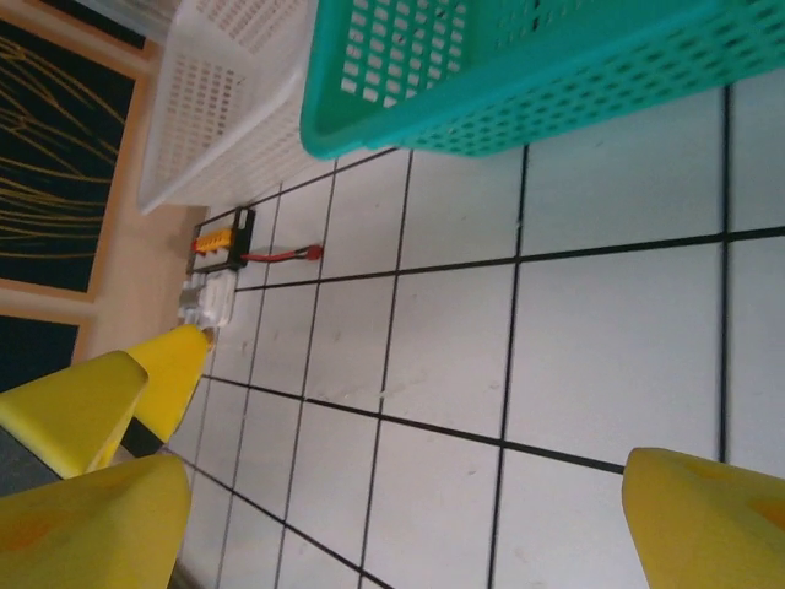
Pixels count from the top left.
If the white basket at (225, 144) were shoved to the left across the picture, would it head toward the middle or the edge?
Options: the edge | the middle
the edge

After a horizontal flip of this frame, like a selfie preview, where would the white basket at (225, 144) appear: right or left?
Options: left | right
right

